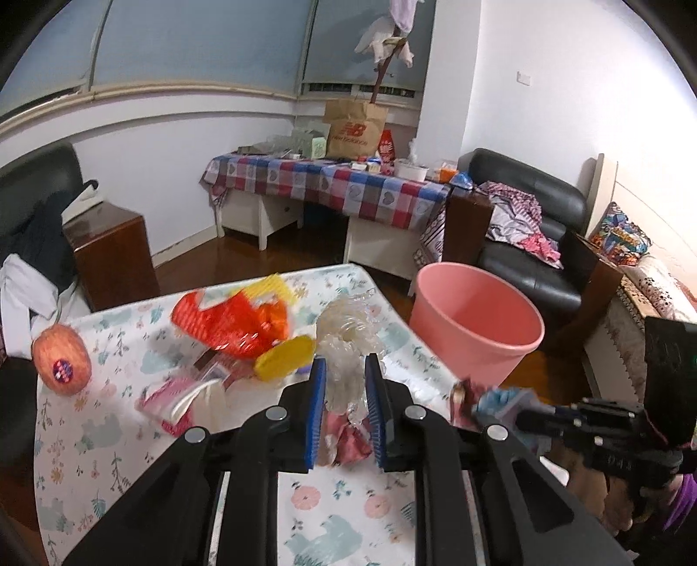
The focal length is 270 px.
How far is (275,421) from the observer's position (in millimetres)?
73

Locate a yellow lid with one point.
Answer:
[285, 357]

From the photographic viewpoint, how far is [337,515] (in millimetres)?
158

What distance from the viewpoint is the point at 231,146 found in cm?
139.2

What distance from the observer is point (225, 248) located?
4.855 ft

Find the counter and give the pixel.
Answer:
(109, 435)

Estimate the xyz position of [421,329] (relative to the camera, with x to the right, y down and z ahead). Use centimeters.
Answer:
(10.5, 4.8, 36.9)

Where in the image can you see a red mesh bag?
[231, 322]

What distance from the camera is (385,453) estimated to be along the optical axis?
0.067 m

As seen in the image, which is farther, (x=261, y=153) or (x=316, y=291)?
(x=261, y=153)

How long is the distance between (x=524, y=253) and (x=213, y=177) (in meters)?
1.687

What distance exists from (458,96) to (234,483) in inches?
69.60

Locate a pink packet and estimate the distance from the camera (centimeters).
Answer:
(174, 400), 15.7 centimeters

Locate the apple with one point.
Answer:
[62, 359]

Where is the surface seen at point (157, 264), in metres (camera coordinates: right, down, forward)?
(-1.058, -0.171, 1.230)

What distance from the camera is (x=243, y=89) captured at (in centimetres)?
114.5

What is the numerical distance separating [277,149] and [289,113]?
632 mm

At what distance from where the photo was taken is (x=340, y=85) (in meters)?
1.539

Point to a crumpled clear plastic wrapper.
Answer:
(349, 335)

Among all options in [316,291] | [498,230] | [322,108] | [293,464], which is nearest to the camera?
[293,464]

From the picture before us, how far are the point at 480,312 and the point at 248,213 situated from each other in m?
1.358

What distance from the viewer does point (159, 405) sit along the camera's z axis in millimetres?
156

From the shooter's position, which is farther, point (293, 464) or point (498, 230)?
point (498, 230)
